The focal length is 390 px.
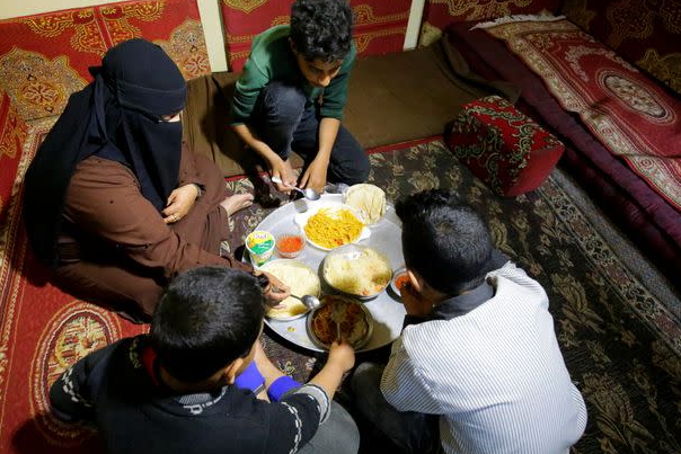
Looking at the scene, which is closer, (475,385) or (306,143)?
(475,385)

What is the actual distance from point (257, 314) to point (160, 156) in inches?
38.7

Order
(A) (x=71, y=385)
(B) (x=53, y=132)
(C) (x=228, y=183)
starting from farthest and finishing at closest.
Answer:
(C) (x=228, y=183) > (B) (x=53, y=132) > (A) (x=71, y=385)

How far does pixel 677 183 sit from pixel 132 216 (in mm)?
3052

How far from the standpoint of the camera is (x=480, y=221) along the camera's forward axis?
1206 millimetres

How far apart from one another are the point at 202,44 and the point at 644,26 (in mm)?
3466

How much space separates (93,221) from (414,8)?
345cm

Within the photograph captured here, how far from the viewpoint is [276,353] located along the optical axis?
1.75 metres

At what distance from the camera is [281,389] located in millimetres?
1470

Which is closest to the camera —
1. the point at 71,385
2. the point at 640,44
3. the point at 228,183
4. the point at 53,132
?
the point at 71,385

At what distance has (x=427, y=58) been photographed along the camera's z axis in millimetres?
3799

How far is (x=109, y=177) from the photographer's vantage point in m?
1.40

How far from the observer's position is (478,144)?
2755mm

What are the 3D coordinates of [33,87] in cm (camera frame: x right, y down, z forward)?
(-220, -100, 262)

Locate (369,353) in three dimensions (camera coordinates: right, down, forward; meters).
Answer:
(0.12, 0.56, 1.72)

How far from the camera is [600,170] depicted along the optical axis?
2789 mm

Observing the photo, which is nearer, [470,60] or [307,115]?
[307,115]

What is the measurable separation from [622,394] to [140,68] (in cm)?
244

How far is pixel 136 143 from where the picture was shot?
5.01 ft

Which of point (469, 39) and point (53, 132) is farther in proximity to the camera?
point (469, 39)

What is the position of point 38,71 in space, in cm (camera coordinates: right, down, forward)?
(-213, -110, 260)

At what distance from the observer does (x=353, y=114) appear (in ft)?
10.3

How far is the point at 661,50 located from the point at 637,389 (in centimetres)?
275
